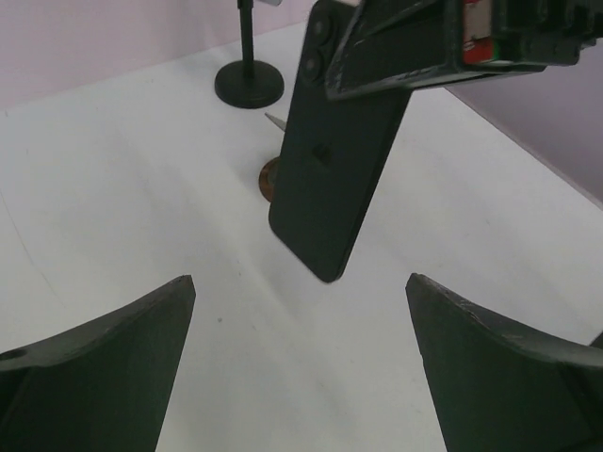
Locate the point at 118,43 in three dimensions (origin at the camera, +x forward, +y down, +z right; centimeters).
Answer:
(56.1, -28.5, -28.7)

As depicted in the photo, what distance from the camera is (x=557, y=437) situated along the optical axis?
65mm

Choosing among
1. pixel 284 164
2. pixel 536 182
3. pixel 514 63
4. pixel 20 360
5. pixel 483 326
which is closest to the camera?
pixel 20 360

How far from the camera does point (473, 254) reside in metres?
0.46

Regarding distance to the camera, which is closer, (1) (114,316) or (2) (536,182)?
(1) (114,316)

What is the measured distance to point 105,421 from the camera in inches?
3.28

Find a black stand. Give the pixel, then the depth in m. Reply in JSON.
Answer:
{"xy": [250, 85], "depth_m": 0.581}

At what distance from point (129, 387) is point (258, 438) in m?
0.28

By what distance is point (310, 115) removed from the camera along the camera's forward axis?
199 mm

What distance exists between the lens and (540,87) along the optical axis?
1.917ft

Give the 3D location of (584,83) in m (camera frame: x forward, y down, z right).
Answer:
(0.534, -0.214, 0.410)

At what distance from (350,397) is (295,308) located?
10.4 cm

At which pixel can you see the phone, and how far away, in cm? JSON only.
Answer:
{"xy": [334, 160], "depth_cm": 19.4}

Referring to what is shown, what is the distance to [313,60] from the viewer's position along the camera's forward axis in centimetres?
18.5

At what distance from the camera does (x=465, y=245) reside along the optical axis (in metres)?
0.46

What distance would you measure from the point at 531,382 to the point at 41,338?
430mm

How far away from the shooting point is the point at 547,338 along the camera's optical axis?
80 millimetres

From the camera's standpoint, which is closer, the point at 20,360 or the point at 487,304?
the point at 20,360

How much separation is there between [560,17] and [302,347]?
1.099 feet
